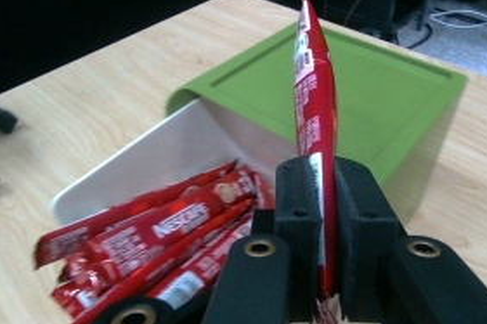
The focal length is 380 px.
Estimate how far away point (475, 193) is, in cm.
33.9
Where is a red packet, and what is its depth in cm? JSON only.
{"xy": [59, 243], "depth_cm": 19.9}
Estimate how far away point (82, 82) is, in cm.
48.4
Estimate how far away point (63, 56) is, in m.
0.93
